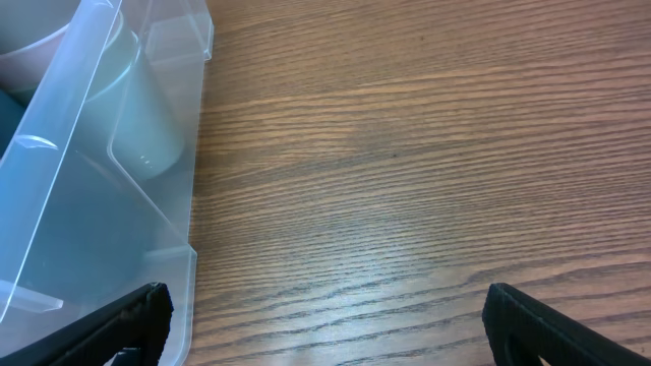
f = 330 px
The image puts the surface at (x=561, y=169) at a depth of 21.1 cm.
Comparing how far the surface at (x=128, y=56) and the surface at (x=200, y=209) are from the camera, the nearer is the surface at (x=128, y=56).
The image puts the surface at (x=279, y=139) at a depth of 25.8 cm.
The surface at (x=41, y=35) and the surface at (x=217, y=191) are 15.9 cm apart.
